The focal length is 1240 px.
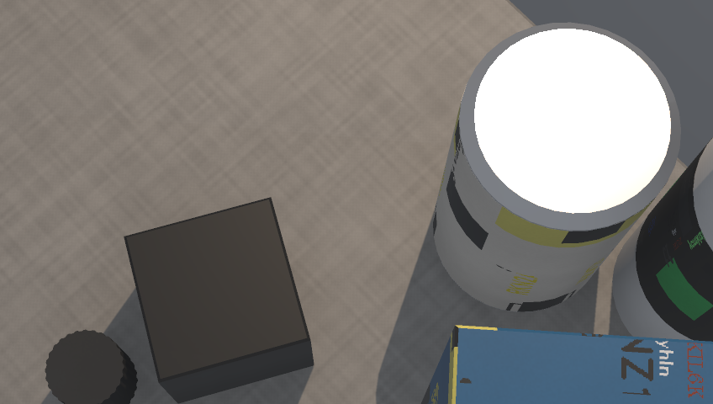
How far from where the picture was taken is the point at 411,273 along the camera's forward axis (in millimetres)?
475

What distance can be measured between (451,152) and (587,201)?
5.4 cm

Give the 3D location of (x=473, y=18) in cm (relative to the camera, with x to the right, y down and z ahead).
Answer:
(4.8, -7.5, 50.7)

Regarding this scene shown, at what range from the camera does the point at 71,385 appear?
0.43m

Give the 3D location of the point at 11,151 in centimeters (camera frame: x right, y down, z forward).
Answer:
(-13.6, -2.0, 48.8)

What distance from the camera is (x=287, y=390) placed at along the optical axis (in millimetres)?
462

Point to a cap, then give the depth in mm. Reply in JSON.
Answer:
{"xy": [90, 370], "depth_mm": 432}

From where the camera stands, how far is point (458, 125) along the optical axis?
0.37 metres

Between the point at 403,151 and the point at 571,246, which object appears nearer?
the point at 571,246

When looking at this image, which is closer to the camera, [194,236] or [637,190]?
[637,190]

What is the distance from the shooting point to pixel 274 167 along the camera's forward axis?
0.49 m

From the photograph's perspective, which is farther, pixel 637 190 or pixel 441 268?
pixel 441 268

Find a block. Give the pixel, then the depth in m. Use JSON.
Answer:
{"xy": [219, 300], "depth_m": 0.418}

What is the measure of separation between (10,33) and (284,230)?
0.14 m

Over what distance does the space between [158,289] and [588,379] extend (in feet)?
0.58

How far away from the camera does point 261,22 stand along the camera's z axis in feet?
1.66

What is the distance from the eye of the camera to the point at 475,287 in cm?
45.4

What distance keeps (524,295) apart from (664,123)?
0.10m

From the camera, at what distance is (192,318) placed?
1.365 feet
